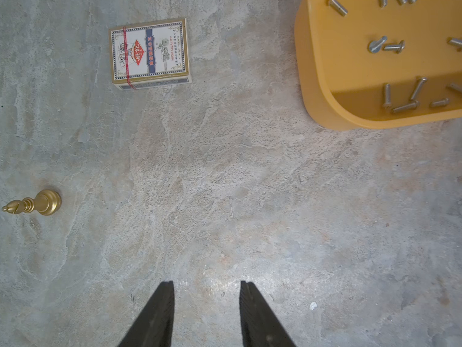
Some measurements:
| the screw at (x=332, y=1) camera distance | 8.5 inches |
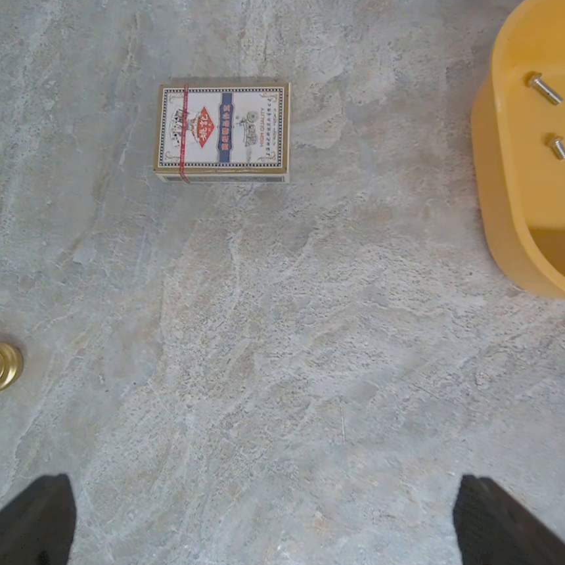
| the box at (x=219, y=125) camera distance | 11.2 inches |
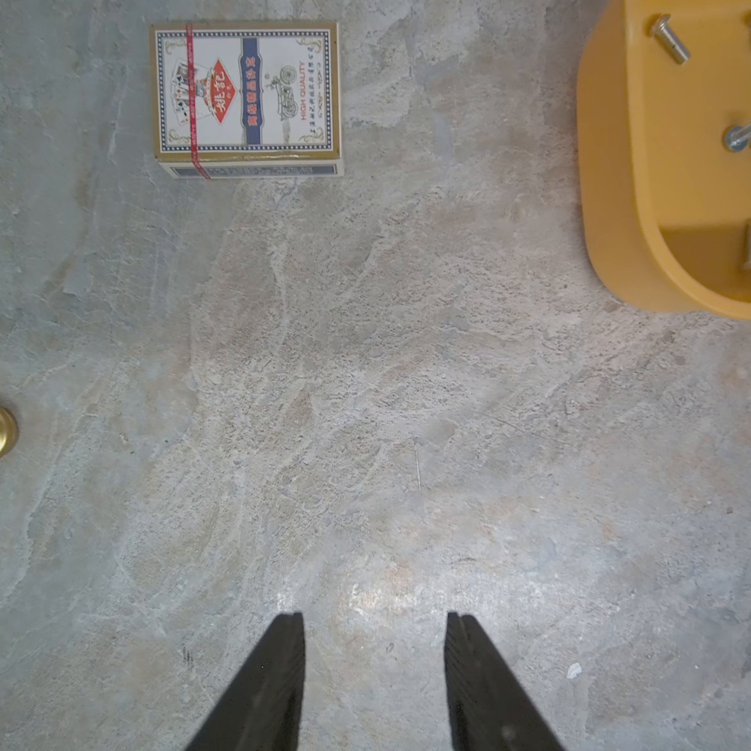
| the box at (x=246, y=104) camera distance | 7.8 inches |
